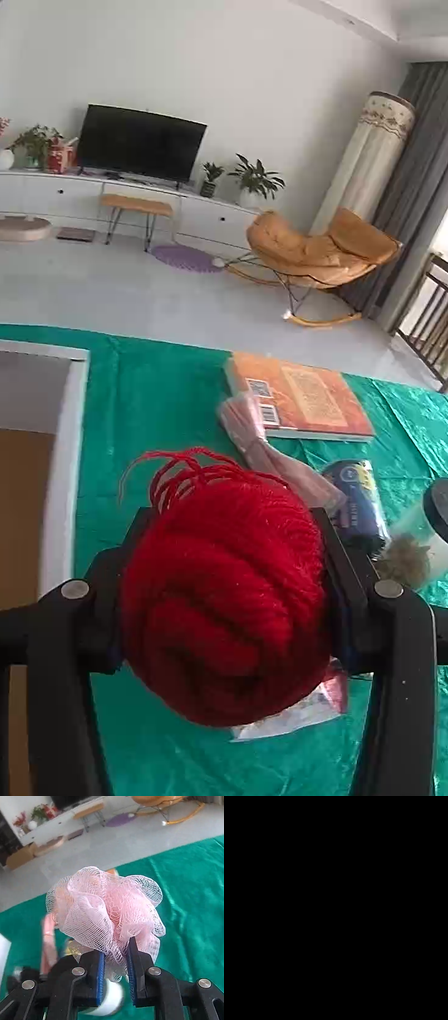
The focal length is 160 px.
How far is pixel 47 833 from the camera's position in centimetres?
255.1

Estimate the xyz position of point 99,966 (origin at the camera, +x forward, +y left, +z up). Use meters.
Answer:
(0.086, 0.007, -0.032)

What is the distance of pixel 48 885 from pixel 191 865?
1.700m

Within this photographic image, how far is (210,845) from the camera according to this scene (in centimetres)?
43.1

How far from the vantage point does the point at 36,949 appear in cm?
43.1

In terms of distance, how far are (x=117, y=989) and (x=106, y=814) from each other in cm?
267.9

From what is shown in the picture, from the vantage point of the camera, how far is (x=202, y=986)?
0.205ft

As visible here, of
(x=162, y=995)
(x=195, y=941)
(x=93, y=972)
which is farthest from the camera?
(x=195, y=941)

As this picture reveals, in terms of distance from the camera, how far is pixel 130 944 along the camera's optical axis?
10.3cm

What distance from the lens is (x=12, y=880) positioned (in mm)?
2402

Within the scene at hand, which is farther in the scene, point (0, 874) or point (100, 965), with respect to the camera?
point (0, 874)

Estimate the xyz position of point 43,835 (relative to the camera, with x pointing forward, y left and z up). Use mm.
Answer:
(2557, 1232, 1290)

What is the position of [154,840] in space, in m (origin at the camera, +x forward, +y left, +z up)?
(1.548, -0.439, 0.691)

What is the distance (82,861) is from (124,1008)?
5.802ft

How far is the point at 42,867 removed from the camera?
2.174 m

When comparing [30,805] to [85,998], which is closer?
[85,998]

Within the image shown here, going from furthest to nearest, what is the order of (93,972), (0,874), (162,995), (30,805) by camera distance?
(0,874), (30,805), (93,972), (162,995)

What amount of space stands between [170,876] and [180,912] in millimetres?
123

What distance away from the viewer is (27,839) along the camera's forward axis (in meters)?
2.572

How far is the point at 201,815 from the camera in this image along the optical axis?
5.100 ft

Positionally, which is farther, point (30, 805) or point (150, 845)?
point (30, 805)

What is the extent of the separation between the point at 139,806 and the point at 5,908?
2.502m

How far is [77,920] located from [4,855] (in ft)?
12.062
